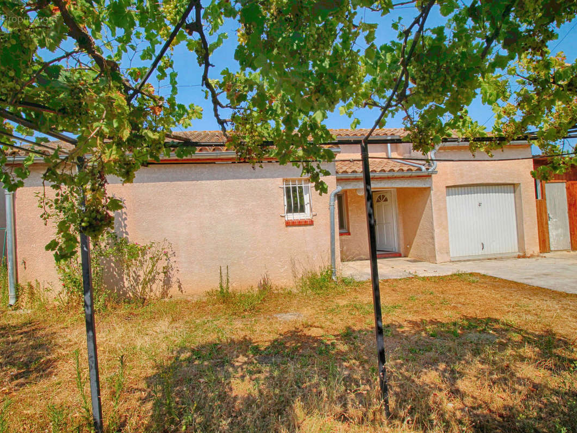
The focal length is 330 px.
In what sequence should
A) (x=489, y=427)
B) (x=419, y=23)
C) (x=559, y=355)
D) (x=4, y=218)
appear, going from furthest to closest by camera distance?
(x=4, y=218)
(x=559, y=355)
(x=489, y=427)
(x=419, y=23)

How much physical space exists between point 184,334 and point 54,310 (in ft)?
9.57

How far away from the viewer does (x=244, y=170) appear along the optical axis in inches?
267

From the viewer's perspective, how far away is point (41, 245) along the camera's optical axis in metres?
6.07

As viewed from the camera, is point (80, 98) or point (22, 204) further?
point (22, 204)

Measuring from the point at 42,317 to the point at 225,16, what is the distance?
19.5 ft

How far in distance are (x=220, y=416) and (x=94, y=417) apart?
93cm

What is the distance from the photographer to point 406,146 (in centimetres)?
1052

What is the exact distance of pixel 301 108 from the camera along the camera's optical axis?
5.57 ft

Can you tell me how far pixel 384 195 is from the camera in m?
11.4

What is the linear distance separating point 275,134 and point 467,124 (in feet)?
5.95

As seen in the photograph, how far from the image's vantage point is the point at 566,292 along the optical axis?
584 cm

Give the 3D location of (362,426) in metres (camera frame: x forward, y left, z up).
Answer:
(2.53, -0.57, -1.61)

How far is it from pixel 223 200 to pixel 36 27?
5.13 metres

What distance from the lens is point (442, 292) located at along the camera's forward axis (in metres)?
6.33

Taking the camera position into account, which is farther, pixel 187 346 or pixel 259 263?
pixel 259 263

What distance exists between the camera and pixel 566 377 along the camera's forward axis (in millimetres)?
3040

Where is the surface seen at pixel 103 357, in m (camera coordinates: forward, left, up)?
(3.82, 2.16, -1.64)

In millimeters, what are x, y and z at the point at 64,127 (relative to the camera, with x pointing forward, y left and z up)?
(2162, 1477, 585)

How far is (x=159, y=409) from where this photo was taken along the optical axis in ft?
9.26

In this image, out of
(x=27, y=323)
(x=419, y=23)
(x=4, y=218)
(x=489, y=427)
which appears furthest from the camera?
(x=4, y=218)

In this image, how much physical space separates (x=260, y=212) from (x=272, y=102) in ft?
13.8

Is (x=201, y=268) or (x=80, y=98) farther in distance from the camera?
(x=201, y=268)
